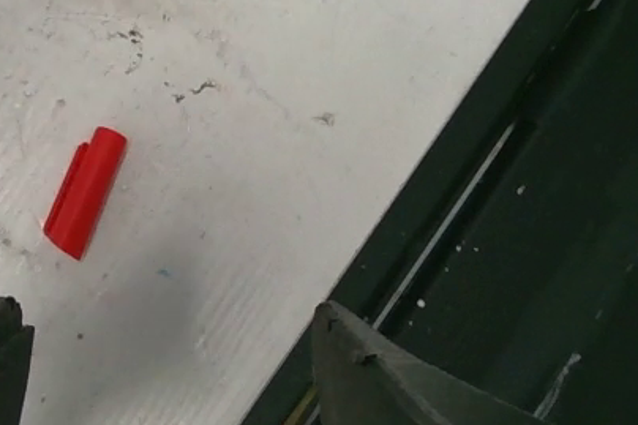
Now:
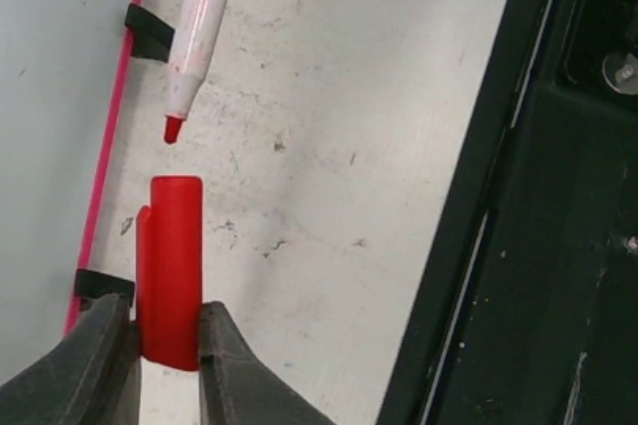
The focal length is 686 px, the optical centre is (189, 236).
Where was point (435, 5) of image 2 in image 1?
out of view
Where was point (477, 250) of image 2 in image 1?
[487, 174]
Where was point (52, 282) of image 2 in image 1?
out of view
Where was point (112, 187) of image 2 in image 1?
out of view
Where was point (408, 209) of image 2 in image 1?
[411, 86]
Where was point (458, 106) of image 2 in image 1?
out of view
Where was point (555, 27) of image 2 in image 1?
out of view
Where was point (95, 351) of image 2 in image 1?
on the gripper
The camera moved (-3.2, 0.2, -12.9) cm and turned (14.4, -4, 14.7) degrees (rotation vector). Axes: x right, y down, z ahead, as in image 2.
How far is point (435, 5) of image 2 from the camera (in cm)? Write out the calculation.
Same point in image 1: out of view, so can't triangulate
Depth by eye ≈ 41.3 cm
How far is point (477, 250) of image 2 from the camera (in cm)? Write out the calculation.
Same point in image 1: (487, 174)
Lens distortion: small
Without the rotation = (487, 174) rotated by (-14.4, 4, -14.7) degrees = (540, 264)
Disparity in x = 540 - 477 = 63 px
Pixels from centre = 540 - 189 = 351 px
Depth = (focal length × move right - pixels from centre × move ahead) / disparity = (686 × (-3.2) - 351 × (-12.9)) / 63 = (-2195.2 - (-4527.9)) / 63 = 2332.7 / 63 = 37.0 cm
